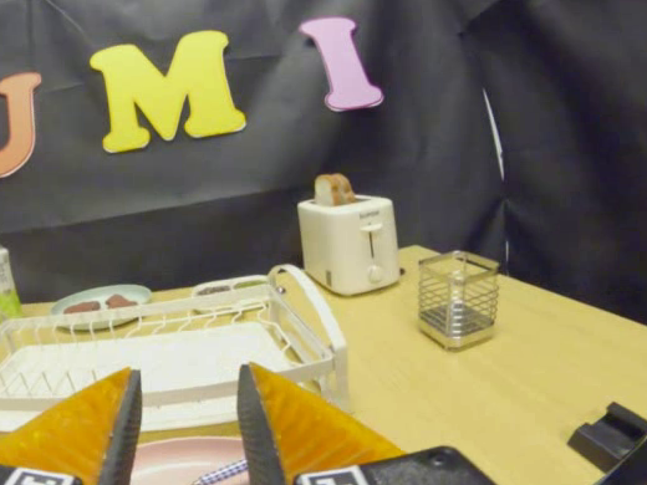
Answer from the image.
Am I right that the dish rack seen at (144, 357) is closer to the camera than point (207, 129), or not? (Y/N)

Y

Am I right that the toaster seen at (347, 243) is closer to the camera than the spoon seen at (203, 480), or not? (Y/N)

N

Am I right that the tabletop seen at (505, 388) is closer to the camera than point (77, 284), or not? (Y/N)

Y

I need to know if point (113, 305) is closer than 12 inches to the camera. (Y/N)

N

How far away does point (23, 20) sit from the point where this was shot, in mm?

I'd say 667 millimetres.

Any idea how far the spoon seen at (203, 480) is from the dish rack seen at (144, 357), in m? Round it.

Looks like 0.27 metres.

